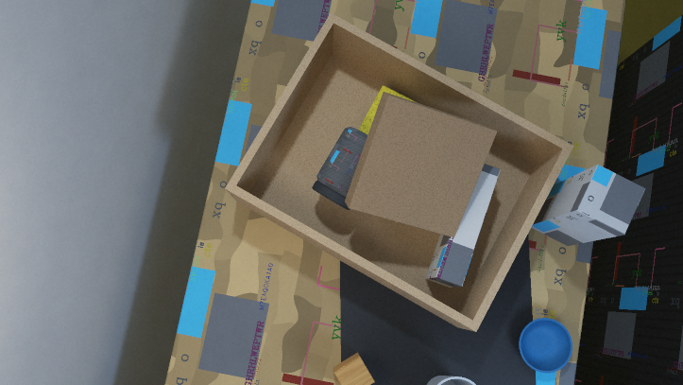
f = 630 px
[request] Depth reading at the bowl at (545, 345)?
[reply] 97.1 centimeters, roughly.
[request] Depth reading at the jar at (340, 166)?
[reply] 90.7 centimeters, roughly.
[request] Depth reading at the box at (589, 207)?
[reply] 81.8 centimeters, roughly.
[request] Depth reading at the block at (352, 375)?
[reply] 89.8 centimeters, roughly.
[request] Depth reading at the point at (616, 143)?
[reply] 174.3 centimeters, roughly.
